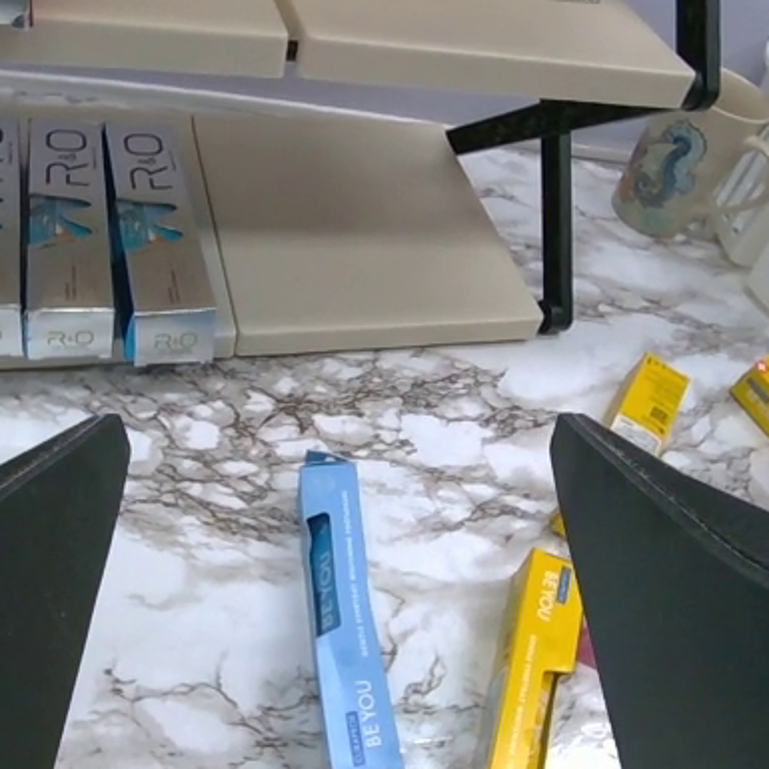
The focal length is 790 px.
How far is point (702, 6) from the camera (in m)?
0.446
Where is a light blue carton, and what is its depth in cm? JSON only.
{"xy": [366, 758], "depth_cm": 34.4}
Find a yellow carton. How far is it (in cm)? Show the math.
Pixel: (544, 612)
Endpoints: (494, 673), (554, 686)
Apparent span = √((554 - 494)² + (686 - 673)²) = 61 px
Real span ≈ 3.1 cm
Depth = focal length × real span / apparent span = 790 × 3.1 / 61 = 40.1 cm
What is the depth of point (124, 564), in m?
0.415
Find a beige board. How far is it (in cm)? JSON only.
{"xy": [402, 2], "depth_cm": 41.2}
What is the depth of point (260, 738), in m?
0.375
